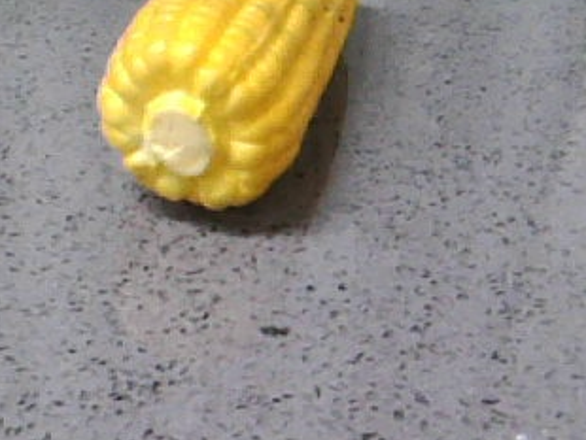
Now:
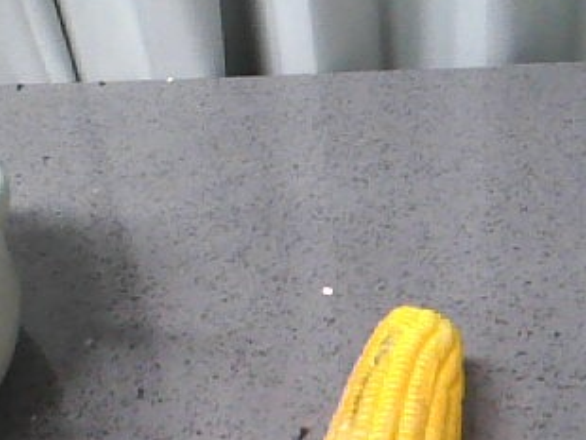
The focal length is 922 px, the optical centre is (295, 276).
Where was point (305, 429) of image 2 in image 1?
hidden
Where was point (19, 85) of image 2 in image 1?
out of view
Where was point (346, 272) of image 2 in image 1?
out of view
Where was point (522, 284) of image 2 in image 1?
out of view
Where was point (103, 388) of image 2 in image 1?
out of view
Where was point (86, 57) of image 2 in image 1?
out of view
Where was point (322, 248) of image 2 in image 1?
out of view
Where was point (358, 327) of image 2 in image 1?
out of view
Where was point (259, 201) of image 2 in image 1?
out of view
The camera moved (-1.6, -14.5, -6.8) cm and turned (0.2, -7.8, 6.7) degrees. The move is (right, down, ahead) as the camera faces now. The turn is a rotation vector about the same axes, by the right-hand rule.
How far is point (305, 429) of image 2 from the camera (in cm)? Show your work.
Same point in image 1: hidden, so can't triangulate
Depth ~ 39.4 cm
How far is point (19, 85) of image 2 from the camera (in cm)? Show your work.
Same point in image 1: out of view, so can't triangulate
Depth ~ 69.8 cm
